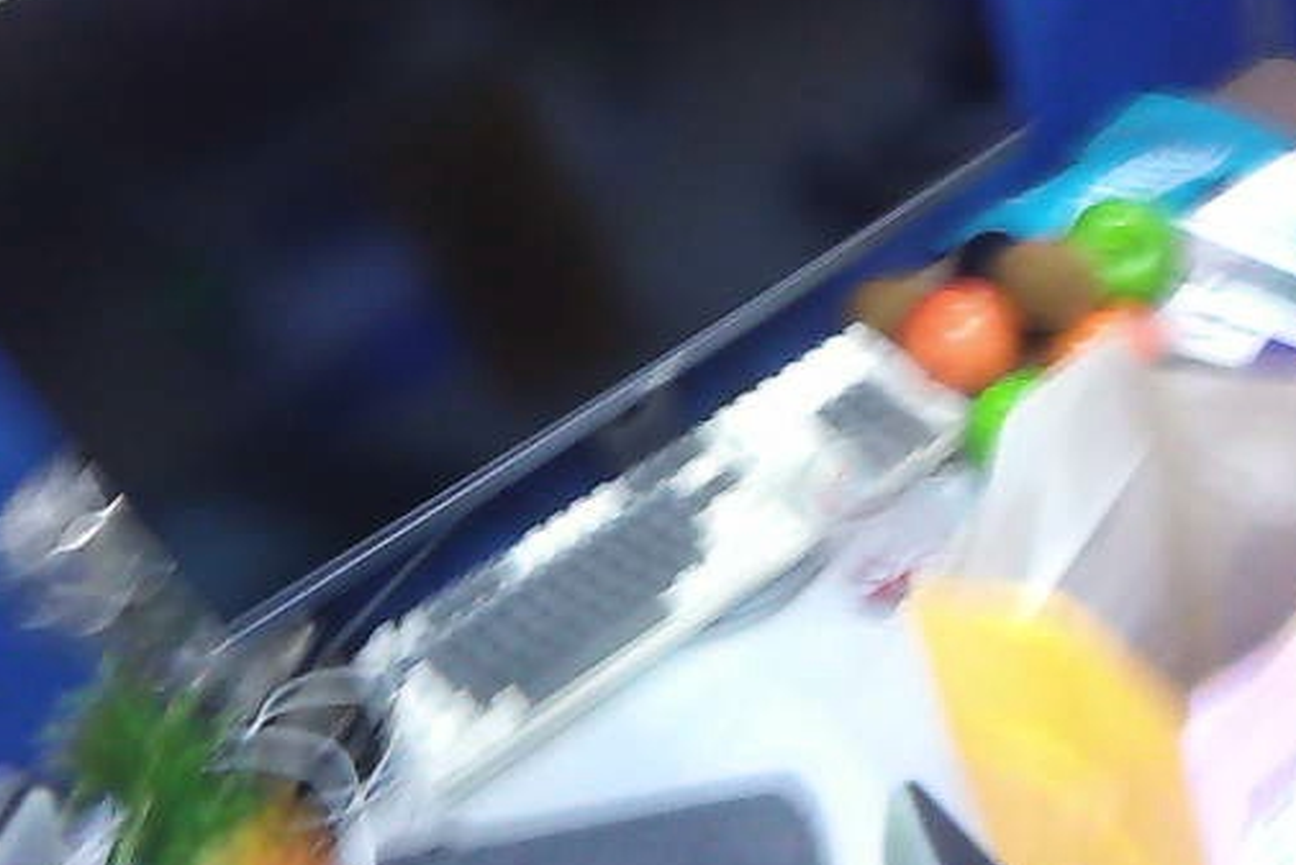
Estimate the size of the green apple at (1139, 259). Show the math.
True size ≈ 7.4 cm
Edges: (1101, 202), (1162, 294)
Size in pixels = √((1162 − 1101)² + (294 − 202)²) = 110 px
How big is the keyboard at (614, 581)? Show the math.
True size ≈ 43.5 cm
Edges: (394, 728), (922, 378)
Size in pixels = √((922 − 394)² + (728 − 378)²) = 633 px
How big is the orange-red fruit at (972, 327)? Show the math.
True size ≈ 7.1 cm
Edges: (929, 372), (1005, 295)
Size in pixels = √((1005 − 929)² + (372 − 295)²) = 108 px
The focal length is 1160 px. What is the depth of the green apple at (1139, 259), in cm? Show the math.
Depth = focal length × true size / size in pixels = 1160 × 7.4 / 110 = 78.0 cm
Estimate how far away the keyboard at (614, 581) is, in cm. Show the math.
Depth = focal length × true size / size in pixels = 1160 × 43.5 / 633 = 79.7 cm
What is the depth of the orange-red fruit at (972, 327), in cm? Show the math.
Depth = focal length × true size / size in pixels = 1160 × 7.1 / 108 = 76.3 cm
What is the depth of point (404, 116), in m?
0.606
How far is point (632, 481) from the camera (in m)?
0.847
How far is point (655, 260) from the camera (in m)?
0.703
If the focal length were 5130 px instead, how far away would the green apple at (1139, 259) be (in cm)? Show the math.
Depth = focal length × true size / size in pixels = 5130 × 7.4 / 110 = 345.1 cm
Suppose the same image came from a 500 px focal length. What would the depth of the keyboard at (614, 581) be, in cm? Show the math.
Depth = focal length × true size / size in pixels = 500 × 43.5 / 633 = 34.4 cm
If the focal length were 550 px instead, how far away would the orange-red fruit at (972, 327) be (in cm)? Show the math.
Depth = focal length × true size / size in pixels = 550 × 7.1 / 108 = 36.2 cm
